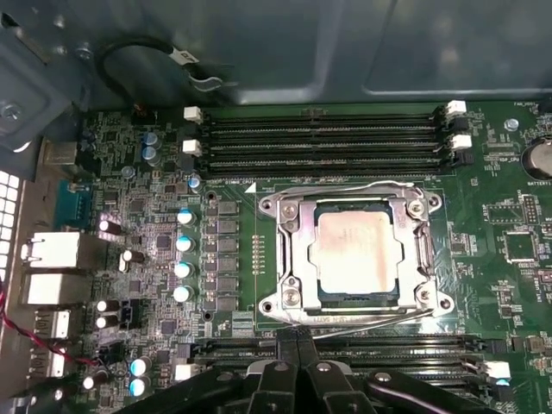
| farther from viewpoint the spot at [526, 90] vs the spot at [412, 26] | The spot at [526, 90] |
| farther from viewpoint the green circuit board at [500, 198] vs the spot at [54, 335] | The green circuit board at [500, 198] |
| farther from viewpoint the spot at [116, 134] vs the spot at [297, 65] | The spot at [116, 134] |
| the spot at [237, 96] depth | 20.5 cm |
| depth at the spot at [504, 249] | 18.6 cm |
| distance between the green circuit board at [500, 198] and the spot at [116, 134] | 22.8 cm |
